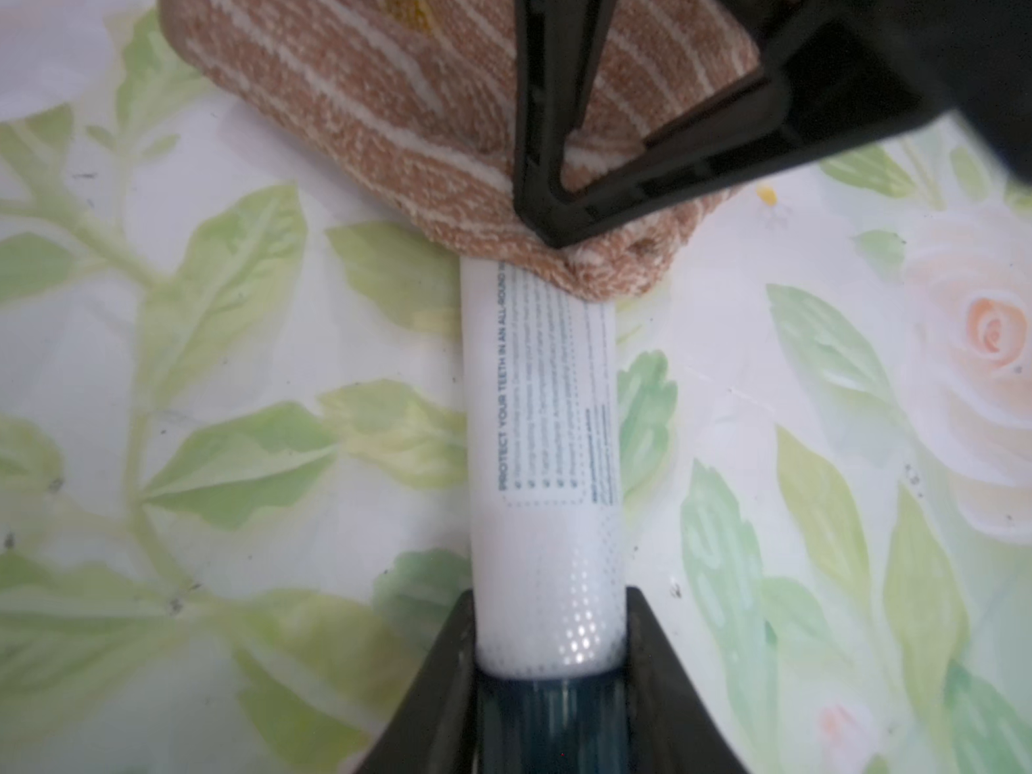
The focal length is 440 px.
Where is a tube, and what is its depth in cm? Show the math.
Pixel: (539, 340)
Opposite edges: (471, 517), (621, 511)
Size in pixels = √((621 - 471)² + (517 - 511)²) = 150 px
Real size ≈ 3.4 cm
Depth = focal length · real size / size in pixels = 440 · 3.4 / 150 = 10.0 cm
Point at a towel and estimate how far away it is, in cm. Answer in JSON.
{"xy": [377, 69], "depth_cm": 10.4}
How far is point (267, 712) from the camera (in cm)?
8.5
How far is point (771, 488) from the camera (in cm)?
12.1
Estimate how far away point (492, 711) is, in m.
0.077
